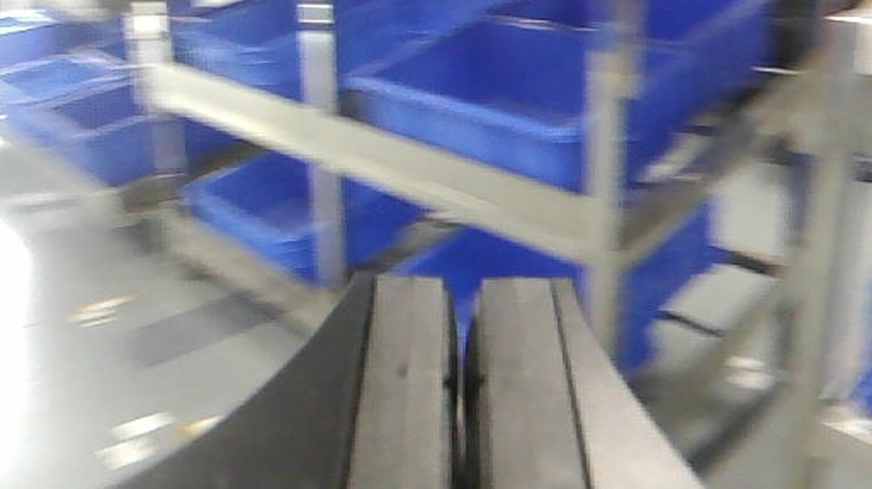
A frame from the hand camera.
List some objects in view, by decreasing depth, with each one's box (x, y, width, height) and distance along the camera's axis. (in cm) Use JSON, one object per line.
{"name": "blue plastic bin", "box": [41, 85, 114, 102], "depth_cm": 237.8}
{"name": "blue plastic bin", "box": [182, 153, 238, 131], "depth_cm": 222.4}
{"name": "blue plastic bin", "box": [394, 202, 325, 170], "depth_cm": 178.7}
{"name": "blue plastic bin", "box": [348, 22, 349, 168], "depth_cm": 173.5}

